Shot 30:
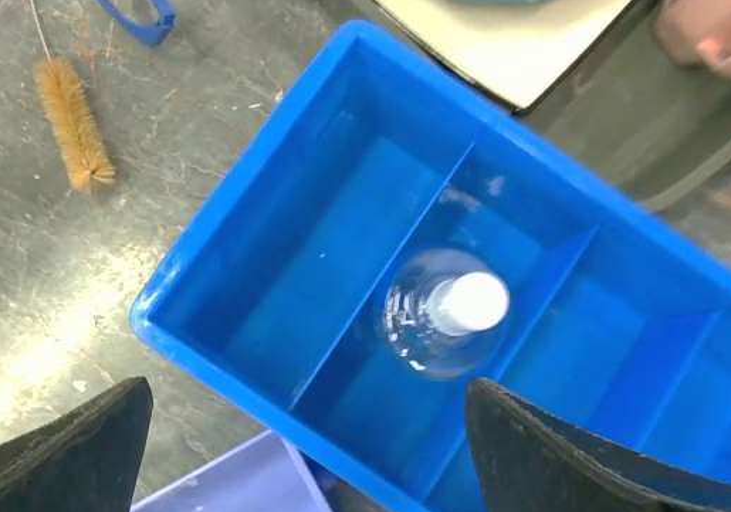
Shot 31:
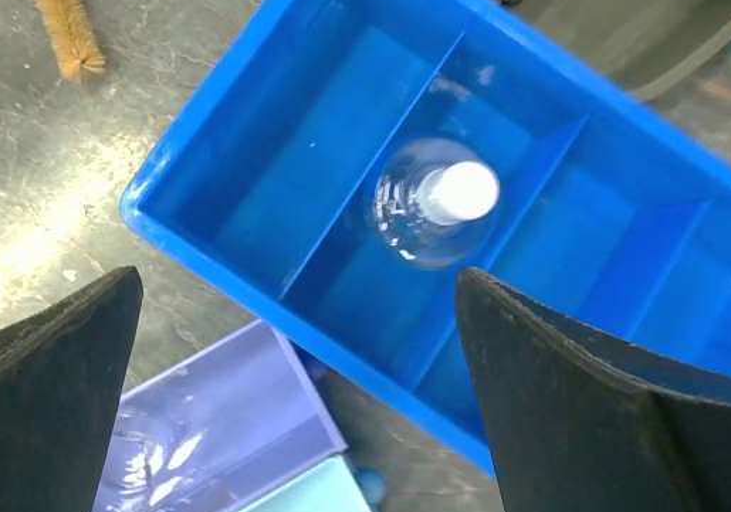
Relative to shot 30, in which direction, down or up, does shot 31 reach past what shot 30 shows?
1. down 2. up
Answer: 1. down
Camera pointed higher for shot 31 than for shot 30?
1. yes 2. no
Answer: 2. no
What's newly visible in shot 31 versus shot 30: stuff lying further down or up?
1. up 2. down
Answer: 2. down
